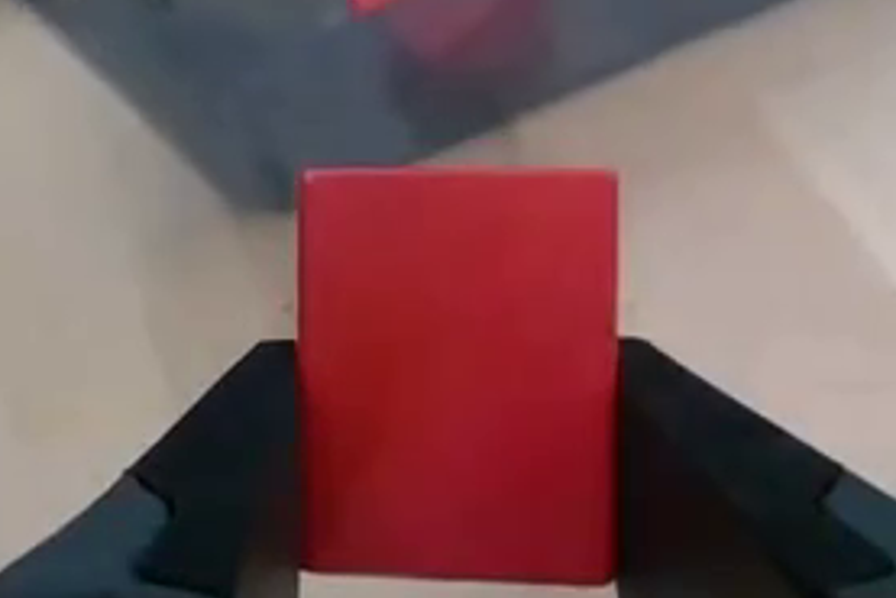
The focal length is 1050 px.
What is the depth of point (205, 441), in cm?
8.0
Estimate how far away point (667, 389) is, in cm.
9.1
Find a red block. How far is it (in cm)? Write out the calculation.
Position in the image: (457, 282)
Endpoints: (457, 172), (457, 576)
Size in the image = 576 - 172 = 404 px
Real size ~ 3.7 cm
Depth = focal length * real size / size in the image = 1050 * 3.7 / 404 = 9.6 cm
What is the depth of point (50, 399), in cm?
23.4
